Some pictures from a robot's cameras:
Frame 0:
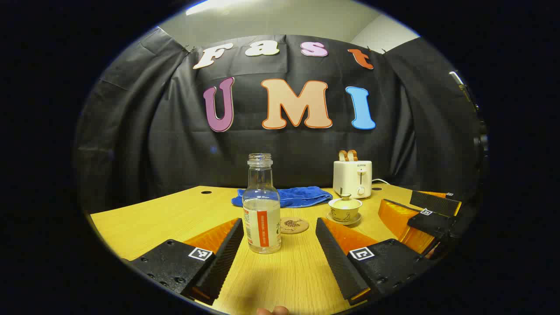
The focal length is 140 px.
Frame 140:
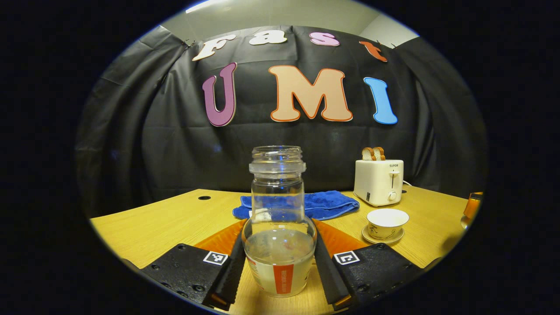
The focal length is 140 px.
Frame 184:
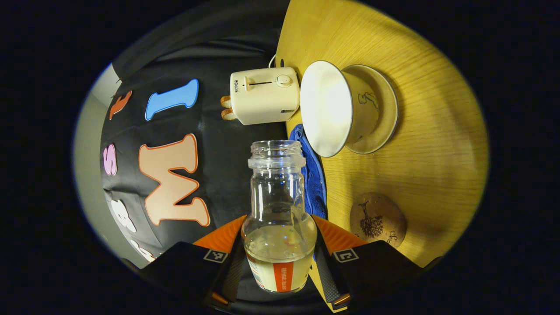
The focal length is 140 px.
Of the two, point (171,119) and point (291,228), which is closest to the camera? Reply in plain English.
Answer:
Point (291,228) is nearer the lens.
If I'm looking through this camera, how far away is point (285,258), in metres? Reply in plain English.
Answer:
It's 0.073m away.
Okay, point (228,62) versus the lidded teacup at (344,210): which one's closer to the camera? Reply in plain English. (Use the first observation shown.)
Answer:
That's the lidded teacup at (344,210).
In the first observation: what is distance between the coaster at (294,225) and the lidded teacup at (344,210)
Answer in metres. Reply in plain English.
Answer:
Around 0.128m, point to point.
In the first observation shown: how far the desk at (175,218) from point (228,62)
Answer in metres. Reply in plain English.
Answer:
approx 0.941m
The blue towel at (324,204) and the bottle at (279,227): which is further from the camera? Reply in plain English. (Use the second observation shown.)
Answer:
The blue towel is further.
